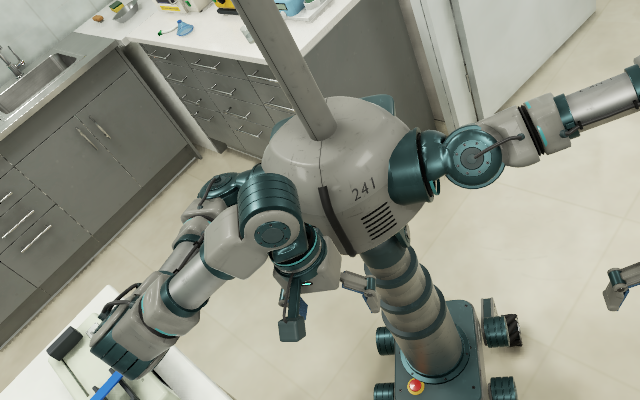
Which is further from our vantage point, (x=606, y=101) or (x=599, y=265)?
(x=599, y=265)

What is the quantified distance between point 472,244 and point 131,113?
2000 mm

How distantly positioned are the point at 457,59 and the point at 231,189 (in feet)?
5.437

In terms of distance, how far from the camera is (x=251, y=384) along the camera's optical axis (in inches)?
81.60

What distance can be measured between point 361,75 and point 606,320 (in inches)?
49.75

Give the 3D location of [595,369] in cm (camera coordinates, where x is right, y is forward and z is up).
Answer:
(87.5, 162.2, -53.8)

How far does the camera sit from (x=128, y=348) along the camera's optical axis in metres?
0.673

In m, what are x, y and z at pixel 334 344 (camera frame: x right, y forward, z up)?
(0.058, 2.046, -0.579)

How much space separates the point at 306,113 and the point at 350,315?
4.713ft

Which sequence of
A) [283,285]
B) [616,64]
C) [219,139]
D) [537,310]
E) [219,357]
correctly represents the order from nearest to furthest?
[283,285]
[537,310]
[219,357]
[616,64]
[219,139]

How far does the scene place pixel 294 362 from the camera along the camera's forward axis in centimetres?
206.2

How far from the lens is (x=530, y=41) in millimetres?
2496

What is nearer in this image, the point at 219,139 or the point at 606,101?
the point at 606,101

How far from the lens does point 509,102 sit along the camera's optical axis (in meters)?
2.567

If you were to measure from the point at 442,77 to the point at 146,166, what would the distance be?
1.807m

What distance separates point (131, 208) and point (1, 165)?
78.0 cm

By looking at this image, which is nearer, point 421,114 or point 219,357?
point 219,357

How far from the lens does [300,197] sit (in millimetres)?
852

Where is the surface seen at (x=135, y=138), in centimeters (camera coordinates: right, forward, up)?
(-107.2, 296.9, 35.7)

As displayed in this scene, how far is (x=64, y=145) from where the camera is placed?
270.6 cm

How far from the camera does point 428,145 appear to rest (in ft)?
2.668

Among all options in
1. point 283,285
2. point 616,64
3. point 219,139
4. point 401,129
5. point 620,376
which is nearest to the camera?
point 283,285

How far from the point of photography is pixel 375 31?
2.072 metres
